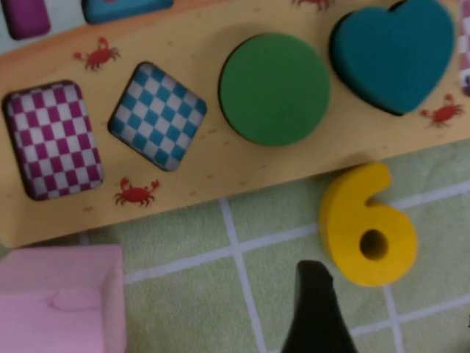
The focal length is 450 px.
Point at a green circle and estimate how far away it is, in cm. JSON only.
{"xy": [273, 88], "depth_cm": 14.0}
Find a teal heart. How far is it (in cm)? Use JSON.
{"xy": [393, 51], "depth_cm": 14.4}
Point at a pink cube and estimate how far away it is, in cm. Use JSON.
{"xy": [59, 298], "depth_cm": 12.5}
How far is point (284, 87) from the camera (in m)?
0.14
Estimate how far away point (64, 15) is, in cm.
14.2
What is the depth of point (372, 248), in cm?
16.6
